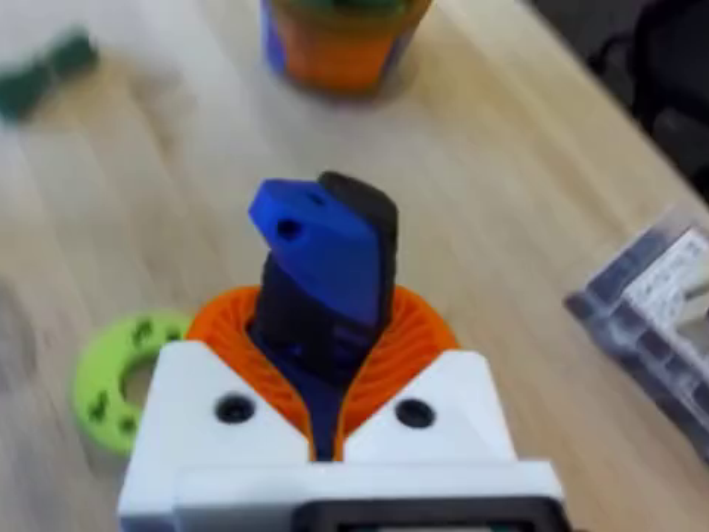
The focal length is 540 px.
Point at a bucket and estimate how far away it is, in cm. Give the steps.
Position in the image: (336, 46)
Opposite edges: (265, 47), (405, 47)
Apparent size = 405 - 265 = 140 px
True size ≈ 11.2 cm
Distance = focal length × true size / apparent size = 540 × 11.2 / 140 = 43.2 cm
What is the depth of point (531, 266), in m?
0.413
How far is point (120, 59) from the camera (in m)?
0.442
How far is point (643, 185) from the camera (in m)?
0.456
